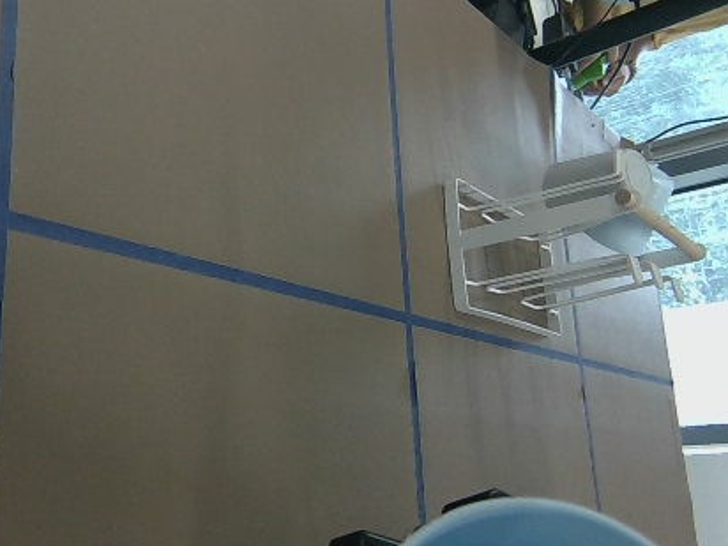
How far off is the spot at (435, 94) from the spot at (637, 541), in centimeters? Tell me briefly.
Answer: About 66.4 cm apart.
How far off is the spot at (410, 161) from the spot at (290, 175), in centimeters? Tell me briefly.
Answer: About 19.1 cm apart.
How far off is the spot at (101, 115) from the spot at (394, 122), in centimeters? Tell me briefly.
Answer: About 35.2 cm apart.
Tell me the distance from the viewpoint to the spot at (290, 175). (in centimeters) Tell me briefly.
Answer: The camera is 61.5 cm from the spot at (290, 175).
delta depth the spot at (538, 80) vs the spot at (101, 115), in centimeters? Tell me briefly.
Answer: Around 64.5 cm, I think.
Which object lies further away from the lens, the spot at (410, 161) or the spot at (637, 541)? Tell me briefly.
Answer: The spot at (410, 161) is the more distant one.
